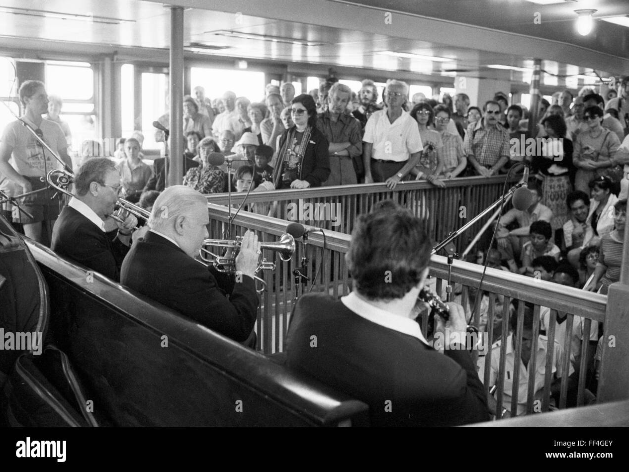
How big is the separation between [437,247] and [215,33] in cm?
631

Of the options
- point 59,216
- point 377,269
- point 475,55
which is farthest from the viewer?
point 475,55

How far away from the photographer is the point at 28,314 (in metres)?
2.60

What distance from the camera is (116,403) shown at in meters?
2.34

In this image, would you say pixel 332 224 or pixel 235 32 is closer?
pixel 332 224

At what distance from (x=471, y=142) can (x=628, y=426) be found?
6.38 m

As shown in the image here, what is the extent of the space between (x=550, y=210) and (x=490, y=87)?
9.27 meters

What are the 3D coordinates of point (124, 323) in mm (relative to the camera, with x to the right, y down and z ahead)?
(-599, 276, 2222)

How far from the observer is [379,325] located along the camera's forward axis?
1.72 metres

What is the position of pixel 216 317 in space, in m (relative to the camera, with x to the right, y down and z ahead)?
(-0.36, 0.29, 2.55)

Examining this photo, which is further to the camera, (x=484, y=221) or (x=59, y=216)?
(x=484, y=221)

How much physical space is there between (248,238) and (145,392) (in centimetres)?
90

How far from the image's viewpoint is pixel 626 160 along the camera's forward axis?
6.38 m

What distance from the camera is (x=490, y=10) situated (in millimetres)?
6684

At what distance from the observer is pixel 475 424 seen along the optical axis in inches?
57.9

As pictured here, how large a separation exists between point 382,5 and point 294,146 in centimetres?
176

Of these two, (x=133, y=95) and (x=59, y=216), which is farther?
(x=133, y=95)

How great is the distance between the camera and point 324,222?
5250 millimetres

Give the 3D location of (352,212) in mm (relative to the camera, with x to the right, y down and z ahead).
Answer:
(294, -183, 5410)

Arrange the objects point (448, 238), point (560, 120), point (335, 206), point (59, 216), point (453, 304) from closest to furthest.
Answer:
1. point (453, 304)
2. point (448, 238)
3. point (59, 216)
4. point (335, 206)
5. point (560, 120)

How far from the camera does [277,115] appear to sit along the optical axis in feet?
24.0

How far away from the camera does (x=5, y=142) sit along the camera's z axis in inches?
210

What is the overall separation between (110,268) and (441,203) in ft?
12.1
